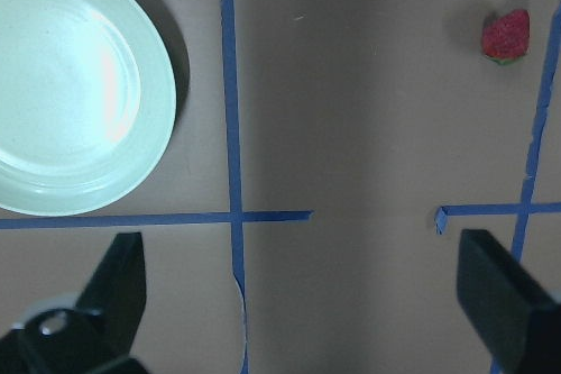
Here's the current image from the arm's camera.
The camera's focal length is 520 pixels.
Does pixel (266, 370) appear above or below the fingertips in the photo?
In the photo, pixel (266, 370) is below the fingertips.
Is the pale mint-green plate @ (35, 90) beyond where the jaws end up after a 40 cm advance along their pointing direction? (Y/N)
N.
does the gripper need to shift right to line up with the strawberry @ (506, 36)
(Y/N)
Y.
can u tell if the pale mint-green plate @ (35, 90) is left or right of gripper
Left, I think.
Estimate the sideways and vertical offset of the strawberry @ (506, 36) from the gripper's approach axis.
Shift 149 mm right and 51 mm up.
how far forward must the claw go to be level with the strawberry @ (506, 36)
The strawberry @ (506, 36) is 213 mm ahead.
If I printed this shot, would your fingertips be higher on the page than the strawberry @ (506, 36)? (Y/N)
N.
